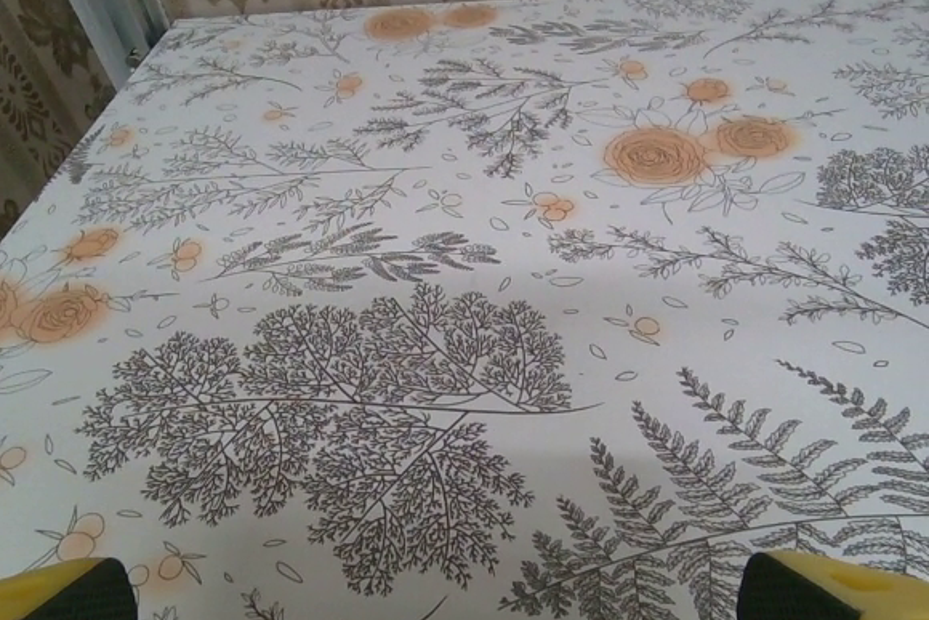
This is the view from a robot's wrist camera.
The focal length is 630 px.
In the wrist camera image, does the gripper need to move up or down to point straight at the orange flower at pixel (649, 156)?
up

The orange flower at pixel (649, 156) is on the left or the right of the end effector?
right

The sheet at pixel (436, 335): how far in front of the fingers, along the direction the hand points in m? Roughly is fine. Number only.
0.12

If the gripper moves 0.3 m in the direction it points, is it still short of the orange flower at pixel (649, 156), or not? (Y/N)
N.

